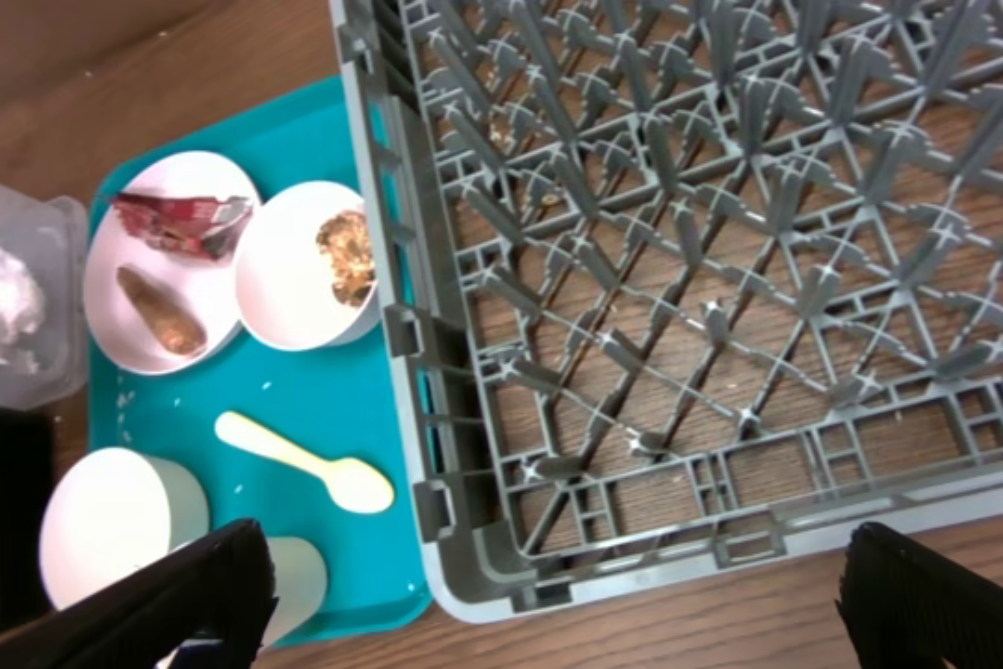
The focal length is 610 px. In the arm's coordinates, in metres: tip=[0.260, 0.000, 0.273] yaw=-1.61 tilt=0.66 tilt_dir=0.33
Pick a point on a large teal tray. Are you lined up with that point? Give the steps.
Large teal tray: at (314, 393)
Going straight down, the gripper lands at: (683, 472)
Error right in the picture ≈ -0.266 m
Error up in the picture ≈ 0.053 m
Picture right, in the arm's axes = (cos(yaw), sin(yaw)) = (cos(-1.61), sin(-1.61)) = (-0.039, -0.999)
Picture up, in the arm's axes = (-sin(yaw), cos(yaw)) = (0.999, -0.039)
Move = error right * picture right + error up * picture up = -0.266 * (-0.039, -0.999) + 0.053 * (0.999, -0.039) = (0.063, 0.264) m
Goal = tip + move = (0.260, 0.000) + (0.063, 0.264) = (0.323, 0.264) m
Distance to move = sqrt(0.063^2 + 0.264^2) = 0.271 m
Lined up (within 0.02 m)? 0.271 >= 0.02, so no
